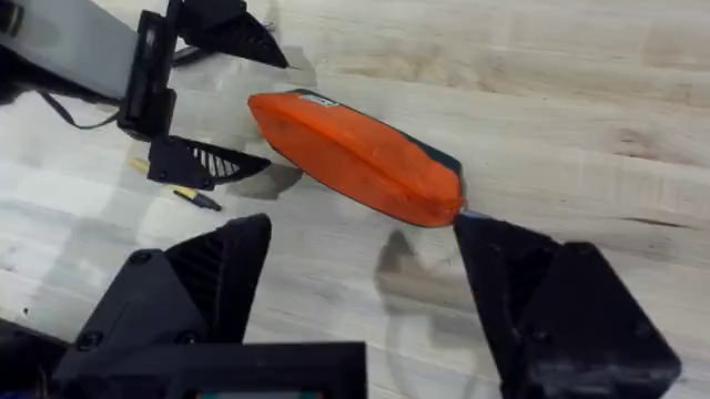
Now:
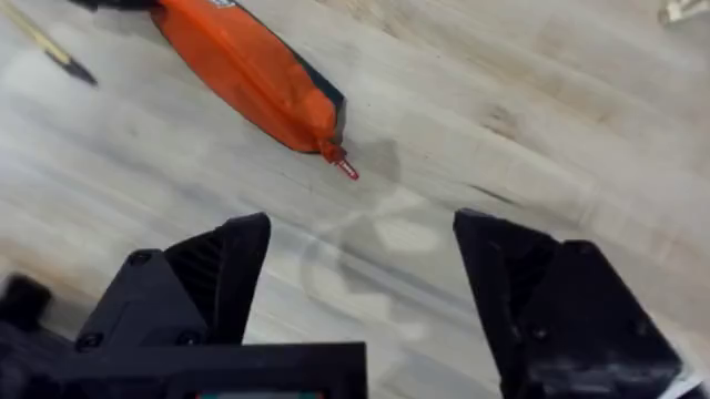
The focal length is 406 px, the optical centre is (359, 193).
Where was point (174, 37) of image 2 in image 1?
[292, 150]
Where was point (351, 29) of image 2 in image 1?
[448, 97]
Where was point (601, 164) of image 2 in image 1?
out of view
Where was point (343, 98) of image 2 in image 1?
[459, 163]
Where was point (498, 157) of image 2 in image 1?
[645, 182]
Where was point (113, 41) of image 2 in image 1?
hidden
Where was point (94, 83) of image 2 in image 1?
[220, 209]
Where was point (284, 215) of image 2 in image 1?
[429, 295]
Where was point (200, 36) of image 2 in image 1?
[322, 142]
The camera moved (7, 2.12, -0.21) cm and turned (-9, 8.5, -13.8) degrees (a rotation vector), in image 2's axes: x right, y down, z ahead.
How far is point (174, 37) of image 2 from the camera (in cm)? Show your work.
In image 1: (292, 150)
Lens distortion: small
Without the rotation = (292, 150) rotated by (9, -8.5, 13.8) degrees = (246, 58)
Parallax in x = 246 - 174 = 72 px
Pixels from centre = 246 - 359 = -113 px
Depth = (focal length * move right - pixels from centre * move ahead) / parallax = (406 * 7 - (-113) * (-0.21)) / 72 = (2842 - 23.73) / 72 = 2818.27 / 72 = 39.1 cm
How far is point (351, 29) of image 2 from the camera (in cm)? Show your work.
In image 1: (448, 97)
Lens distortion: small
Without the rotation = (448, 97) rotated by (9, -8.5, 13.8) degrees = (418, 48)
Parallax in x = 418 - 351 = 67 px
Pixels from centre = 418 - 359 = 59 px
Depth = (focal length * move right - pixels from centre * move ahead) / parallax = (406 * 7 - 59 * (-0.21)) / 67 = (2842 - (-12.39)) / 67 = 2854.39 / 67 = 42.6 cm
